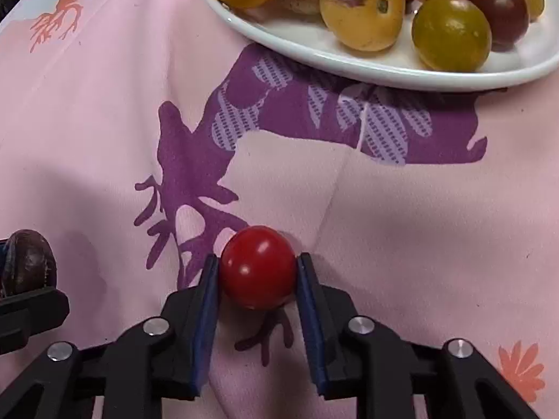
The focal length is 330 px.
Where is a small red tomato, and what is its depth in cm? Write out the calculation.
Position in the image: (256, 262)
Endpoints: (257, 226), (257, 309)
Span in pixels = 309 - 226 = 83 px
Physical span ≈ 3.0 cm
Distance = focal length × physical span / span in pixels = 330 × 3.0 / 83 = 11.9 cm
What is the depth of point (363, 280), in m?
0.120
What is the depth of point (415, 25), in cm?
12.6
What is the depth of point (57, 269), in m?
0.154
